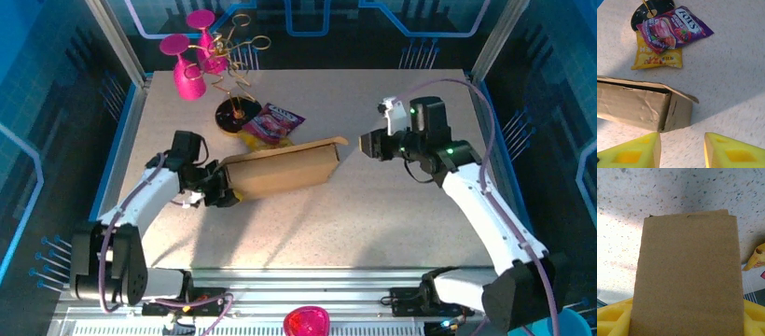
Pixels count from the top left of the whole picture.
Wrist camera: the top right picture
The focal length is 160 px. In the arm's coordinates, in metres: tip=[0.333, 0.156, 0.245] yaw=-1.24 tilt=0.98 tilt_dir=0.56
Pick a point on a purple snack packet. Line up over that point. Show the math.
Purple snack packet: at (673, 26)
Going straight down, the gripper lands at: (723, 156)
Gap right in the image ~ -0.082 m
Gap up in the image ~ 0.297 m
Image right, in the arm's axes = (cos(yaw), sin(yaw)) = (cos(-1.24), sin(-1.24)) = (0.325, -0.946)
Image up, in the arm's axes = (-sin(yaw), cos(yaw)) = (0.946, 0.325)
Move = gap right * image right + gap up * image up = -0.082 * (0.325, -0.946) + 0.297 * (0.946, 0.325) = (0.254, 0.174) m
Goal = tip + move = (0.333, 0.156) + (0.254, 0.174) = (0.587, 0.330) m
Distance to move = sqrt(0.254**2 + 0.174**2) = 0.308 m
Already lined up (within 0.02 m)? 0.308 >= 0.02, so no
